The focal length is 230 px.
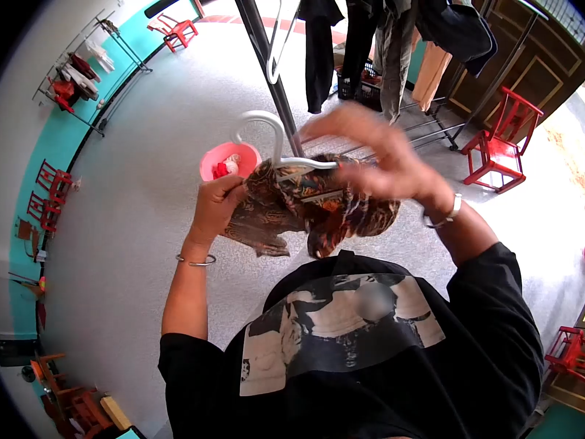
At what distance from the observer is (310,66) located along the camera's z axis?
22.43 inches

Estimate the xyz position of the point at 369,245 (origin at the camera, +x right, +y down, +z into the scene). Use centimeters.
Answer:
(48.4, 16.5, 135.7)

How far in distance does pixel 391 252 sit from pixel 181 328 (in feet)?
4.30

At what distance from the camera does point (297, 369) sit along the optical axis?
17.0 cm

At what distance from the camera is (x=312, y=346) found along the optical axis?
197 millimetres

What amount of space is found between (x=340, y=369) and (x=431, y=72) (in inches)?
41.42

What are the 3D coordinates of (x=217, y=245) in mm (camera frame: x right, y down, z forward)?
(-534, 180, 1538)

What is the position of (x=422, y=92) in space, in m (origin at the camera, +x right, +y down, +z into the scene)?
(0.582, -0.602, 0.793)

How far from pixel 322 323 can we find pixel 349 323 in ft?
0.10

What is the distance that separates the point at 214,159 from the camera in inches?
50.70

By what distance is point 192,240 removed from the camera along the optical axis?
313 millimetres

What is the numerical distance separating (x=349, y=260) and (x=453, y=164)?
154.3 cm

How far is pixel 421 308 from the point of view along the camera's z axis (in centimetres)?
19.8

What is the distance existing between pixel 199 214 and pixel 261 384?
0.778 ft

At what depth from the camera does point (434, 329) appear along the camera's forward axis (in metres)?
0.17

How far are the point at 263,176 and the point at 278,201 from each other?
0.199ft

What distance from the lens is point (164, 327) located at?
298 mm

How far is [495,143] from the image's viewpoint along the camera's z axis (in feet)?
3.15
